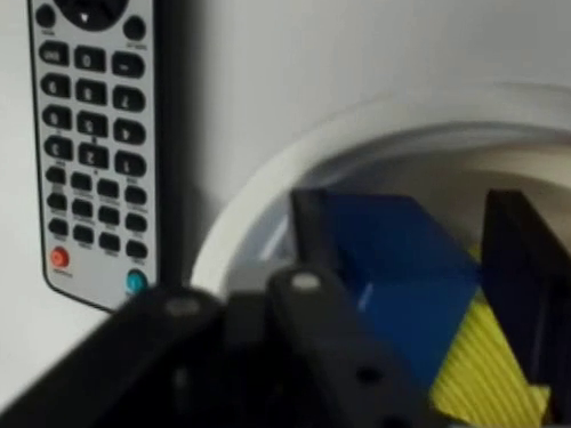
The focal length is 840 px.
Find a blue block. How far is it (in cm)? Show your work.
Location: (411, 276)
Opposite edges: (333, 194), (456, 334)
Size in pixels = √((456 − 333)² + (334 − 194)²) = 186 px
Physical size ≈ 3.8 cm
Depth = focal length × physical size / size in pixels = 840 × 3.8 / 186 = 17.2 cm
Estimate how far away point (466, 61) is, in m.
0.202
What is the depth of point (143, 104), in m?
0.228
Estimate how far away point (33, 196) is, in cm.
29.2
